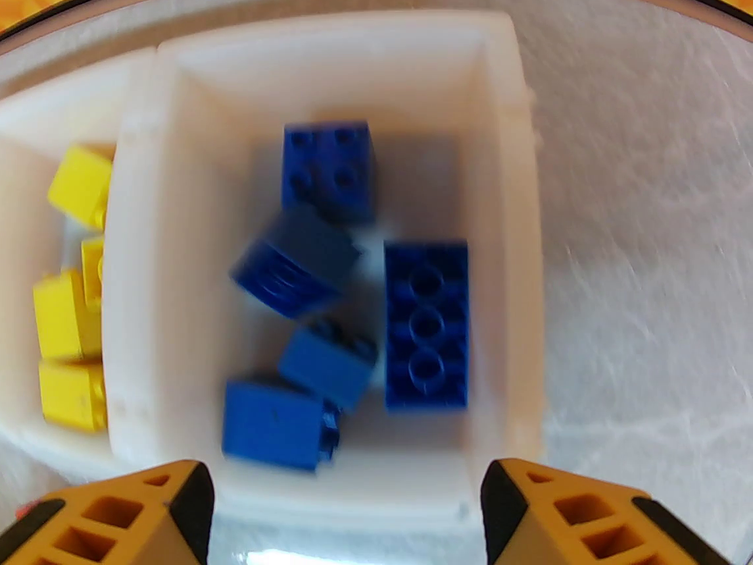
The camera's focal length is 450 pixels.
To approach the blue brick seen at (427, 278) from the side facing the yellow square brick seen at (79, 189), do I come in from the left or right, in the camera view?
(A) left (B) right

(A)

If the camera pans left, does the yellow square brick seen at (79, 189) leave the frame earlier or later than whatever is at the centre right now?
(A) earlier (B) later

(B)

